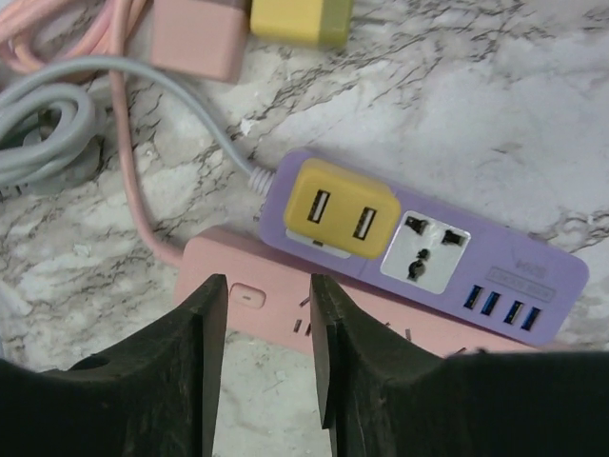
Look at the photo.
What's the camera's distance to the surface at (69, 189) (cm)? 23.1 centimeters.
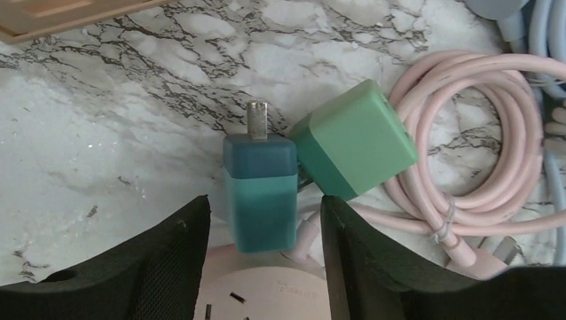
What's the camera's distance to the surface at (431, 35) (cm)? 20.6 centimeters.
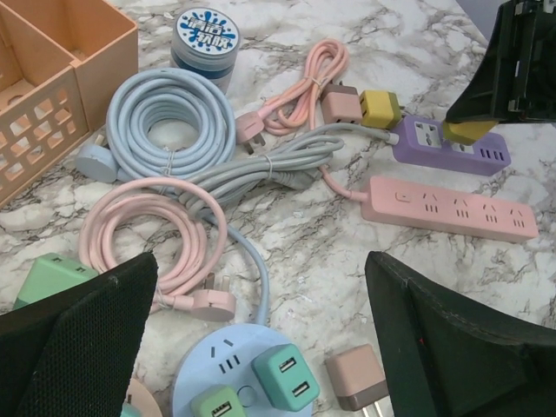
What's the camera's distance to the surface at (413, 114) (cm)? 50.6 centimeters.
